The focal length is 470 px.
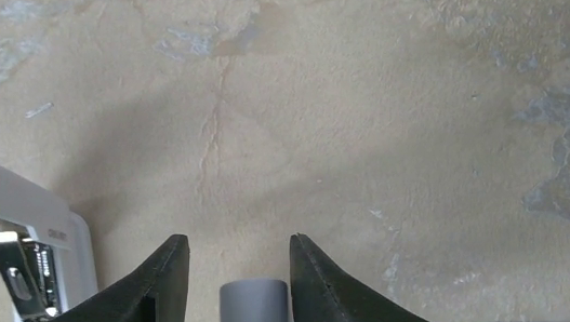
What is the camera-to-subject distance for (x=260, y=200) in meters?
0.202

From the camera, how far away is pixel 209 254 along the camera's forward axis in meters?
0.200

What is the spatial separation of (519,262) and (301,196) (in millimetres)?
101

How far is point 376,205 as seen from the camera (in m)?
0.206

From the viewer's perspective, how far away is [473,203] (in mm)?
210

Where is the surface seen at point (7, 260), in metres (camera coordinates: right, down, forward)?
(-0.095, 0.034, 0.151)

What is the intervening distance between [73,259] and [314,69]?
0.412 feet

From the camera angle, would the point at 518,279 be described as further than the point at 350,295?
Yes

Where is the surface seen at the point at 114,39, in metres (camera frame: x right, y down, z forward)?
(-0.072, -0.051, 0.196)

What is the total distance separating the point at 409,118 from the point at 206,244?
0.103 m

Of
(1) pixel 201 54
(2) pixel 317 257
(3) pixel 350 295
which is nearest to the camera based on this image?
(3) pixel 350 295

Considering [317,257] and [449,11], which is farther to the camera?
[449,11]

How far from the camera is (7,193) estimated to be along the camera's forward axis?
0.129 m

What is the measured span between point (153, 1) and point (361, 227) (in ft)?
0.429

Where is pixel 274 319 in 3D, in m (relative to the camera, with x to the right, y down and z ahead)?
(-0.003, 0.046, 0.134)

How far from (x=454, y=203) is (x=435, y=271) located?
0.031 metres

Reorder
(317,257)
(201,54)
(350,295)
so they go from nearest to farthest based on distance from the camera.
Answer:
(350,295)
(317,257)
(201,54)

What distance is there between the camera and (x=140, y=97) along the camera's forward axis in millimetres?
197

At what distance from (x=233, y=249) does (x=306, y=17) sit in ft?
0.338

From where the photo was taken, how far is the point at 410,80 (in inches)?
8.17

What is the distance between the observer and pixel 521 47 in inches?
8.33

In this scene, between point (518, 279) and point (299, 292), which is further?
point (518, 279)

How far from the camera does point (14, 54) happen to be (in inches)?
7.58
